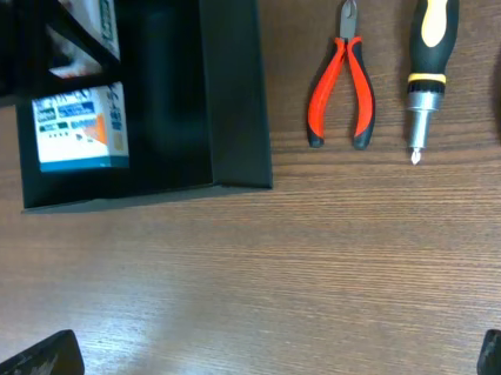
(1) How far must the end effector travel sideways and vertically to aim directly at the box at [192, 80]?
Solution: 0.087 m left; 0.035 m up
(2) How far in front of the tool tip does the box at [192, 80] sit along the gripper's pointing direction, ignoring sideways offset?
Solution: 0.294 m
